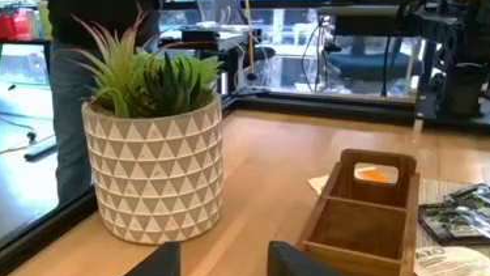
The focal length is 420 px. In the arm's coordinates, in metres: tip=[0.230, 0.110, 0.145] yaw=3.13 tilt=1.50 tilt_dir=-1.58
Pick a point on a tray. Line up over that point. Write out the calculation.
Tray: at (350, 230)
Where the gripper would land: below the image
Offset right in the image ≈ 0.120 m
Offset up in the image ≈ 0.212 m
Image right, in the arm's axes = (cos(yaw), sin(yaw)) = (cos(3.13), sin(3.13)) = (-1.000, 0.012)
Image up, in the arm's axes = (-sin(yaw), cos(yaw)) = (-0.012, -1.000)
Move = offset right · image right + offset up · image up = 0.120 · (-1.000, 0.012) + 0.212 · (-0.012, -1.000) = (-0.123, -0.211) m
New position = tip + move = (0.230, 0.110) + (-0.123, -0.211) = (0.107, -0.101) m
Distance to move = √((-0.123)² + (-0.211)²) = 0.244 m
Lined up to begin with (within 0.02 m)? 0.244 ≥ 0.02, so no
